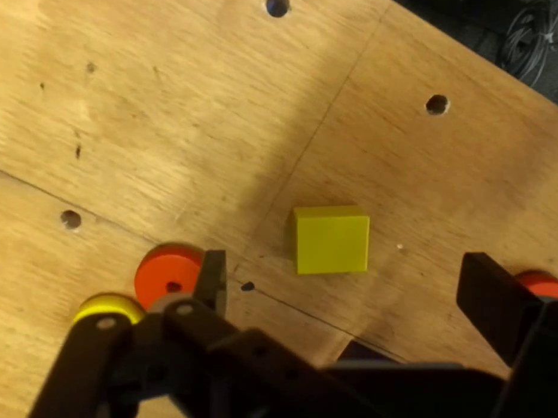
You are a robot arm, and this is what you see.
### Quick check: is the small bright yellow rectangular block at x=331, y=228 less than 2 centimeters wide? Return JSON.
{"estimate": false}

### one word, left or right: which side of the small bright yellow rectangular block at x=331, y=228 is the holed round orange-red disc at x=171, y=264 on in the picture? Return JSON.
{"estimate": "left"}

